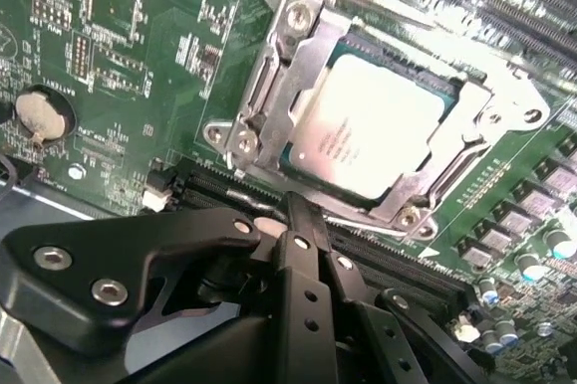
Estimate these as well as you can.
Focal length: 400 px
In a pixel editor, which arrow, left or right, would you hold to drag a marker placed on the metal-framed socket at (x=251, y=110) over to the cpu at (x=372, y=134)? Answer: right
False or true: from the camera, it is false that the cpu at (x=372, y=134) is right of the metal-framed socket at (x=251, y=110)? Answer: false
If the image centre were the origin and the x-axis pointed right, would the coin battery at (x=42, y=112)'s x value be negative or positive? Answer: negative
